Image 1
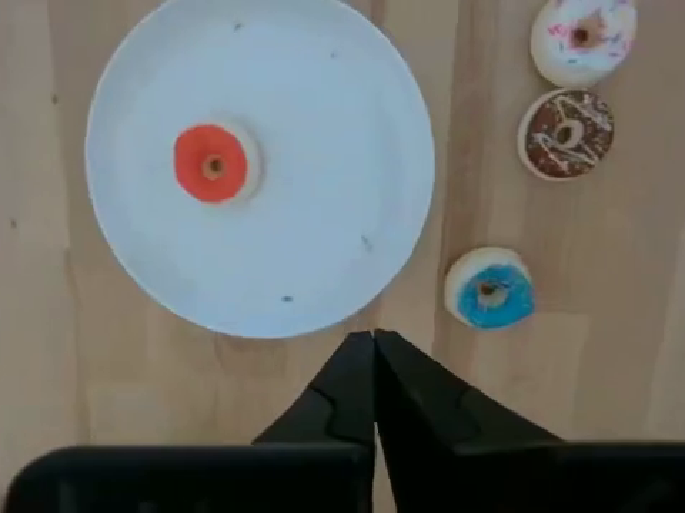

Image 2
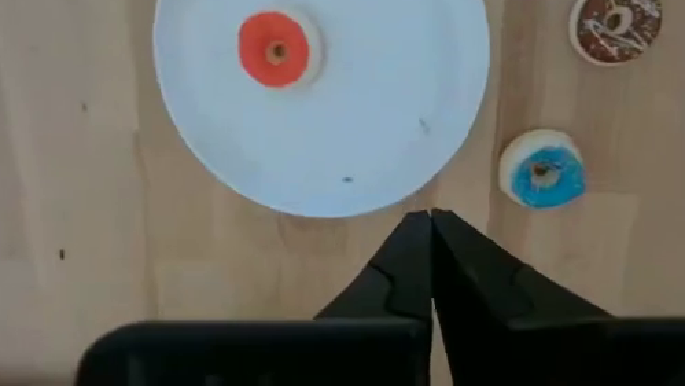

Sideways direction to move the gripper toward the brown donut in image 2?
right
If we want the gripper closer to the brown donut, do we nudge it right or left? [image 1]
right
